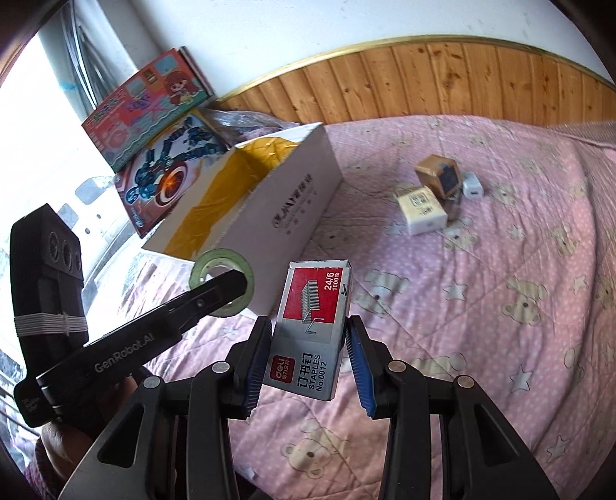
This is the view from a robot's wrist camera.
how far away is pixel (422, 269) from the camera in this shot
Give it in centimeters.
Its depth is about 25.1 cm.
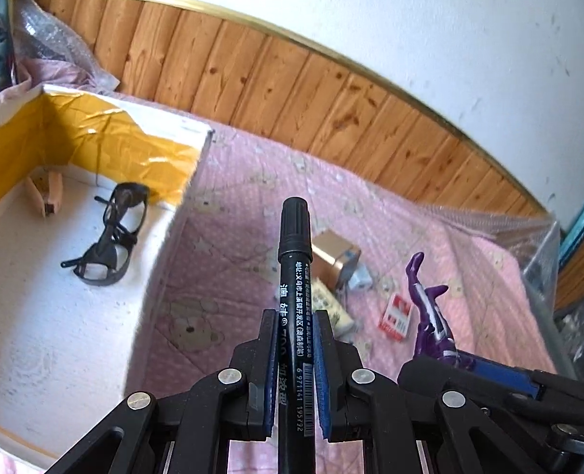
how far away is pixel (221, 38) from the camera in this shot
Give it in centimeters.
Its depth is about 47.1 cm.
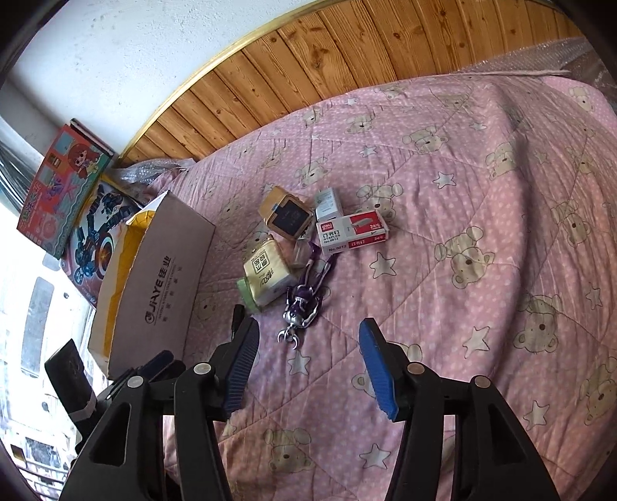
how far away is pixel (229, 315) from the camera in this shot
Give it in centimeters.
Its depth is about 30.2 cm.
